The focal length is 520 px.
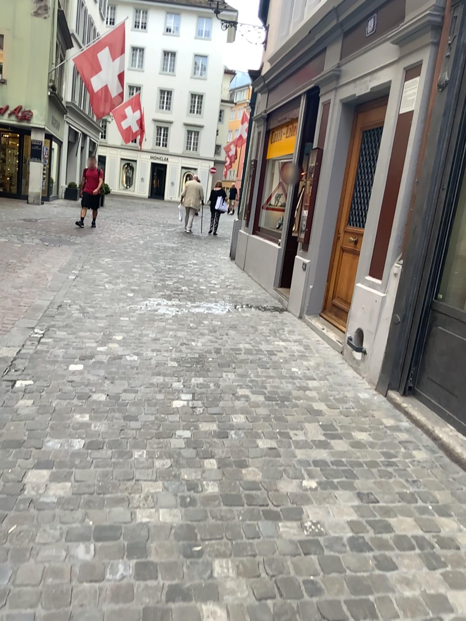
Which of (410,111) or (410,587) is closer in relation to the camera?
(410,587)

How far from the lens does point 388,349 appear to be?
372cm

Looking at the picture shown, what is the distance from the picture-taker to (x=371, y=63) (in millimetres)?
4547

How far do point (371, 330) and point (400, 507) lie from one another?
1.77m

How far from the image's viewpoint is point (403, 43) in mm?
3883

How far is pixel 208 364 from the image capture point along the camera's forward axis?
13.4 ft

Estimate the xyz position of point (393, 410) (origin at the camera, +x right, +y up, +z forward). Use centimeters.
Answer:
(110, -73, 353)

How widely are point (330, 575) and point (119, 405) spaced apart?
1693 millimetres

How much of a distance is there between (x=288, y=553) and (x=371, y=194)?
9.71ft

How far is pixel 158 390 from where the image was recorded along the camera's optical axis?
3.47 m

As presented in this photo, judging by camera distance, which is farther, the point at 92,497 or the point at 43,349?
the point at 43,349

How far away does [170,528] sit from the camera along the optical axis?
210 centimetres

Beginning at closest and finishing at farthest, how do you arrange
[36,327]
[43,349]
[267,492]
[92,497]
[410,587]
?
1. [410,587]
2. [92,497]
3. [267,492]
4. [43,349]
5. [36,327]

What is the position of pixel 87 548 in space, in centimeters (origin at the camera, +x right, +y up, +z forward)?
(-54, -92, 194)

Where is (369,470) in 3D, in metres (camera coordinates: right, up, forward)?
(0.72, -0.88, 2.71)

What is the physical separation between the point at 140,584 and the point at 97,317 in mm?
3393

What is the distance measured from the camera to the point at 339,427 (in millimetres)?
3197

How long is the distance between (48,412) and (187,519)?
1249 mm

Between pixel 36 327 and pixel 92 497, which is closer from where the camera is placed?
pixel 92 497

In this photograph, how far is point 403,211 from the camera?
3.68 metres

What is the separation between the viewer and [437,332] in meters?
3.39

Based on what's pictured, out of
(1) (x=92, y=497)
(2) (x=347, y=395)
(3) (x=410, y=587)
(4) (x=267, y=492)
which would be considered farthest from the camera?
(2) (x=347, y=395)

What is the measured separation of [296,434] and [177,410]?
746 mm
